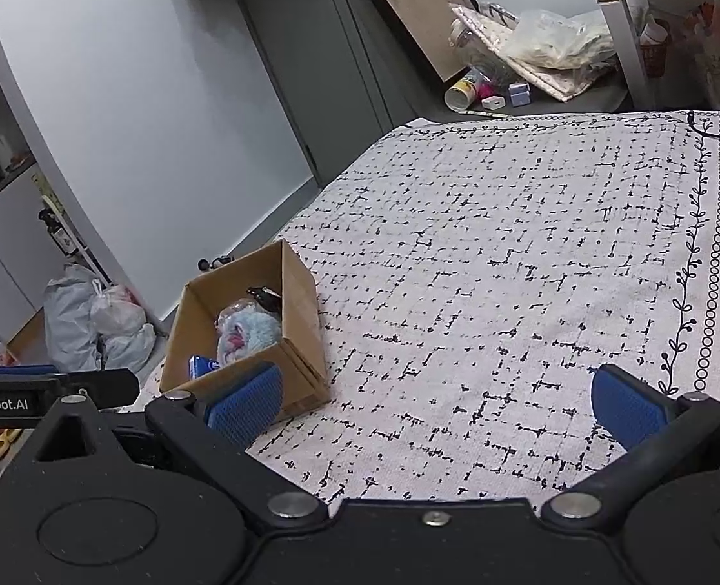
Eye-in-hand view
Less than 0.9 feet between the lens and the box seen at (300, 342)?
no
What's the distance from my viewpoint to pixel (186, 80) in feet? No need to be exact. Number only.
5
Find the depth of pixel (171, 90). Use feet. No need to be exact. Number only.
5
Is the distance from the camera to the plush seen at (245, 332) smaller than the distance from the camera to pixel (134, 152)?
yes
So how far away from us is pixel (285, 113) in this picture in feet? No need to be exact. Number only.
6
